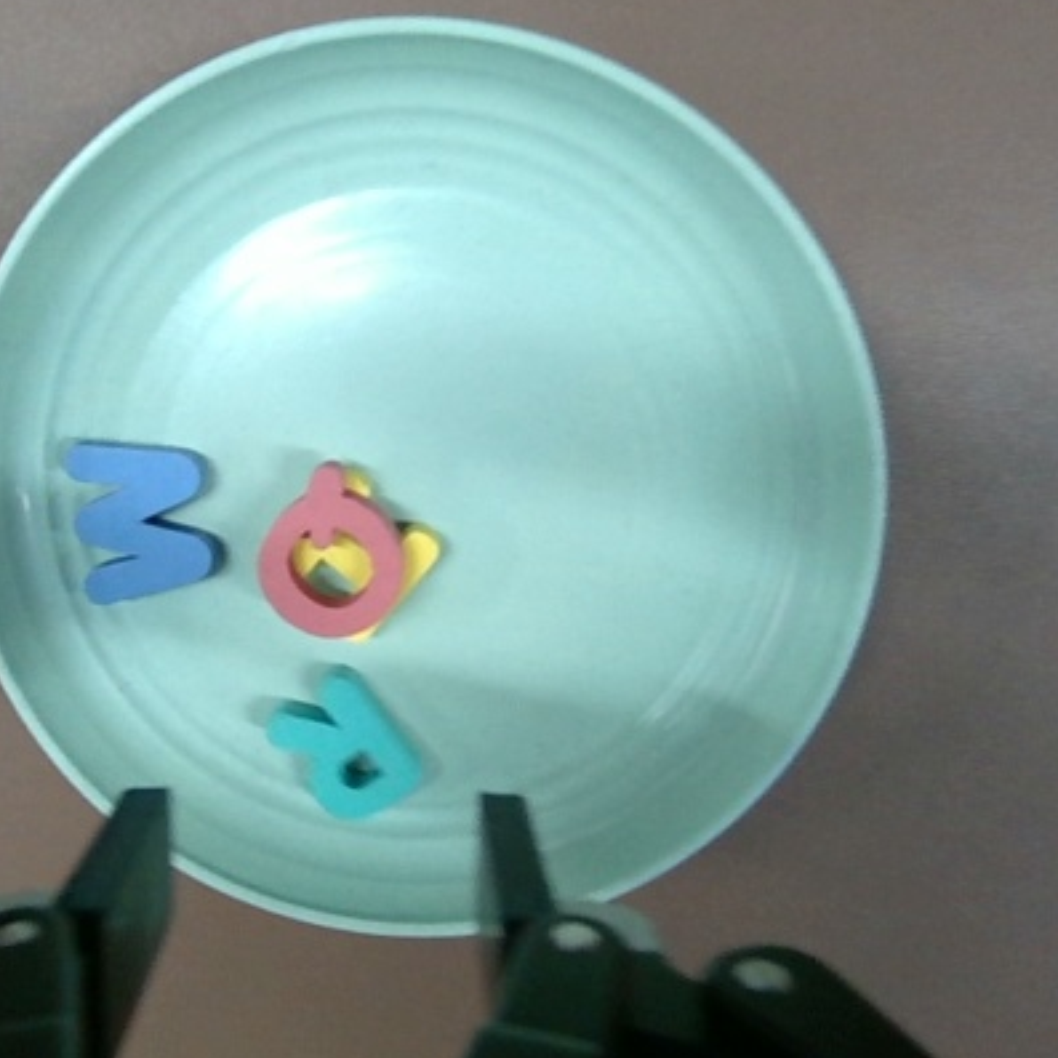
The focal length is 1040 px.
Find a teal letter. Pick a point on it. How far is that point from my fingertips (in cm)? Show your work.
Where the fingertips would meet: at (321, 879), depth ≈ 16.4 cm
Teal letter: at (347, 742), depth ≈ 24.5 cm
Forward = object depth - fingertip depth = 24.5 - 16.4 = 8.1 cm
Right of the fingertips ≈ 0.1 cm
Down from the fingertips ≈ -0.2 cm
Straight-line distance = sqrt(forward^2 + right^2 + down^2) = sqrt(8.1^2 + 0.1^2 + (-0.2)^2) = 8.1 cm
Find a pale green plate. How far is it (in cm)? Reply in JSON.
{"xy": [696, 315], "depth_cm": 22.2}
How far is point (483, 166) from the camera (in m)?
0.221
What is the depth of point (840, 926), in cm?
25.8
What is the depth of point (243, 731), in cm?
25.4
